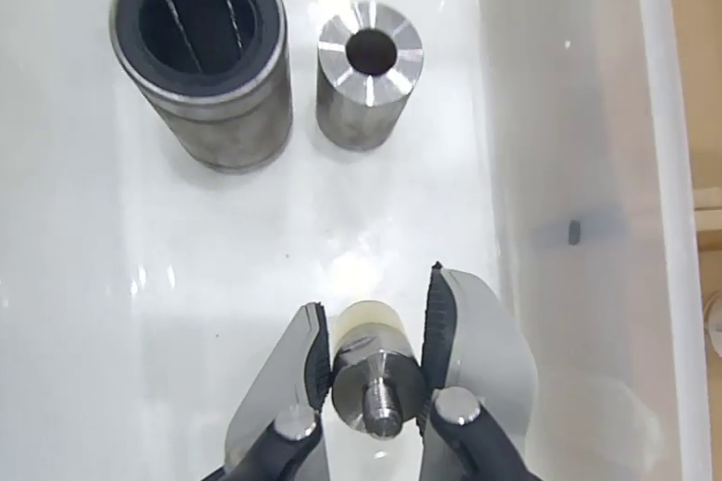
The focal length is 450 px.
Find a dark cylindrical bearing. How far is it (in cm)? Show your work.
Location: (200, 30)
Edges: (150, 104), (281, 1)
Span in pixels = sqrt((281 - 150)**2 + (104 - 1)**2) = 167 px
True span ~ 5.0 cm
Depth = focal length * true span / span in pixels = 450 * 5.0 / 167 = 13.5 cm
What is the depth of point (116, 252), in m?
0.19
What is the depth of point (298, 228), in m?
0.20
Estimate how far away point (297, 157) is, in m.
0.20
